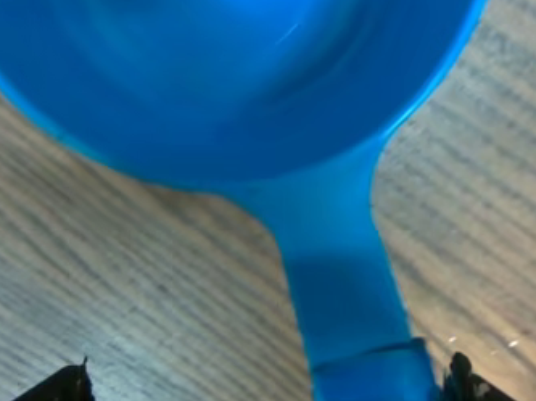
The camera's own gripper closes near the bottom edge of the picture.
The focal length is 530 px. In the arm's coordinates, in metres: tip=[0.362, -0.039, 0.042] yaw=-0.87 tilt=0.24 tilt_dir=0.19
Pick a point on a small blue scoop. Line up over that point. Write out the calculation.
Small blue scoop: at (222, 50)
Going straight down, the gripper lands at: (251, 289)
Error right in the picture ≈ -0.007 m
Error up in the picture ≈ 0.063 m
Picture right, in the arm's axes = (cos(yaw), sin(yaw)) = (cos(-0.87), sin(-0.87)) = (0.645, -0.764)
Picture up, in the arm's axes = (-sin(yaw), cos(yaw)) = (0.764, 0.645)
Move = error right × picture right + error up × picture up = -0.007 × (0.645, -0.764) + 0.063 × (0.764, 0.645) = (0.044, 0.046) m
Target = tip + move = (0.362, -0.039) + (0.044, 0.046) = (0.406, 0.007) m
Length of the move = √(0.044² + 0.046²) = 0.064 m
Lined up to begin with (within 0.02 m)? 0.064 ≥ 0.02, so no
